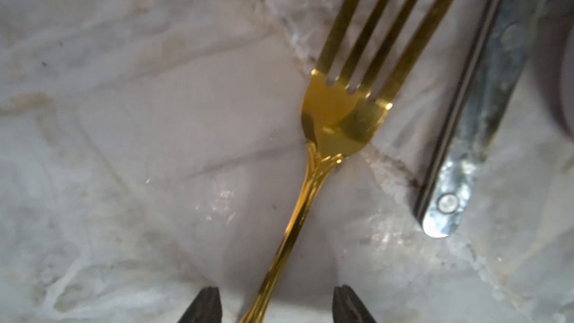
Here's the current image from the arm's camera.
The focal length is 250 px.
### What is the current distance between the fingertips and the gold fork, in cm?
Right now, the gold fork is 7 centimeters from the gripper tips.

